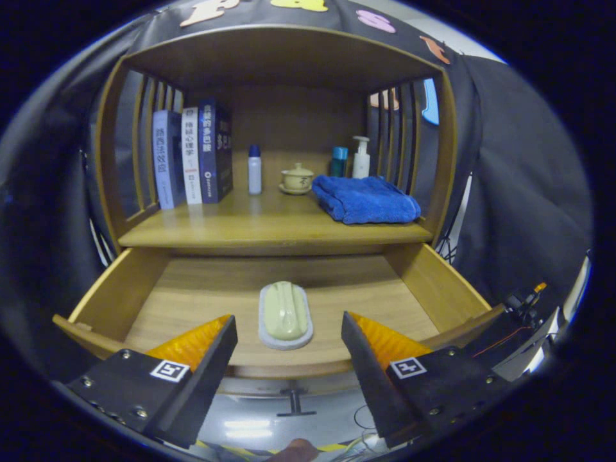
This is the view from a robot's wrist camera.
Operator: Taking depth into account, what's the distance between point <147, 301> and point <369, 309>? Answer in m. Return JSON.
Robot: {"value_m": 0.39}
Operator: Taking depth into account, what's the distance between point <380, 160> and point <388, 241>? Answer in m. Return JSON.
Robot: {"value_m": 0.31}
Operator: Taking depth into account, what's the distance between point <334, 226> and point <397, 197>? Answer in m. Return JSON.
Robot: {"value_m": 0.14}
Operator: Which is the far one, point <397, 197> or point <157, 338>? Return JSON.
Robot: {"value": "point <397, 197>"}
